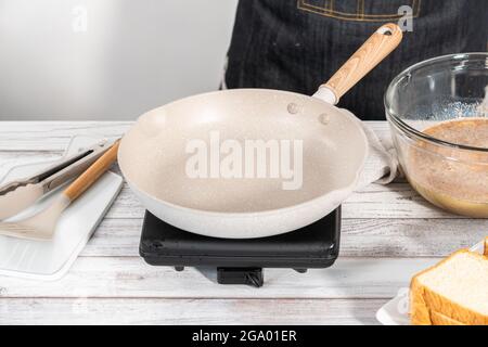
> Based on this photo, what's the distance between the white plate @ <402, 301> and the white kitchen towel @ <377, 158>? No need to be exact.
approx. 0.3 m
